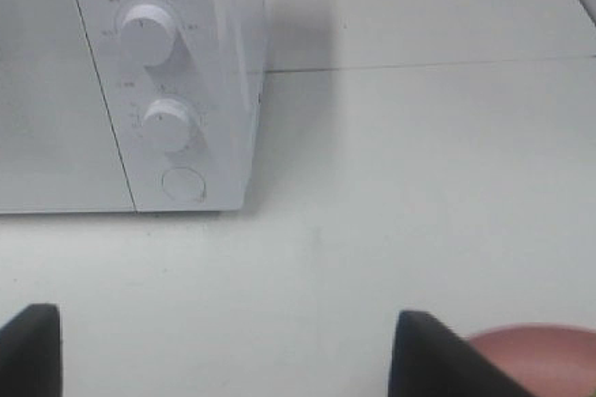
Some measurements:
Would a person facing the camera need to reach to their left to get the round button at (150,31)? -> No
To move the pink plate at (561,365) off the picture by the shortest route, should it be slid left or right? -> Right
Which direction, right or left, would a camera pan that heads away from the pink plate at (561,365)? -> Left
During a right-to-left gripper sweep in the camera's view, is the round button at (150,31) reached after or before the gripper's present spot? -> After
